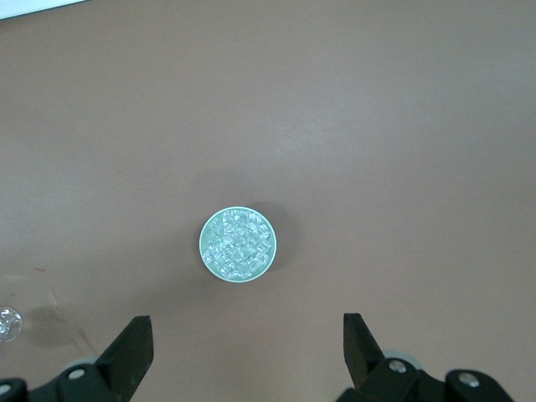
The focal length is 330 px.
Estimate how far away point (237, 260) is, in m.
0.58
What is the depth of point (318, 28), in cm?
58.2
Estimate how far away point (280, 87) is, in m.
0.59
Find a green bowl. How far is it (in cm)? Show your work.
Pixel: (209, 238)
Opposite edges: (199, 244), (275, 244)
Span in pixels = 275 - 199 = 76 px
True span ≈ 13.4 cm
Depth = focal length · true span / span in pixels = 330 · 13.4 / 76 = 58.2 cm
